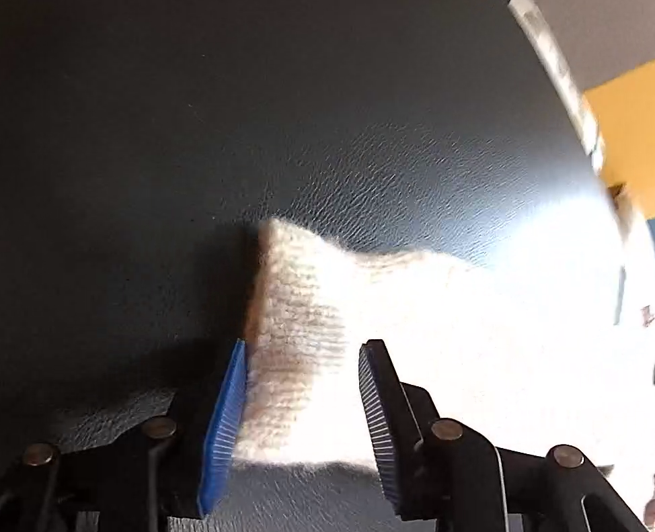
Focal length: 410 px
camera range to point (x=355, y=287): 15.9 centimeters.
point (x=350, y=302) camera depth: 15.6 centimeters.
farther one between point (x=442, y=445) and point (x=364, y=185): Point (x=364, y=185).
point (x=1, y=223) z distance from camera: 9.6 centimeters.
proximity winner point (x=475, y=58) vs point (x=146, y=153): Point (x=146, y=153).
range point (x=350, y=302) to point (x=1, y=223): 12.4 centimeters.
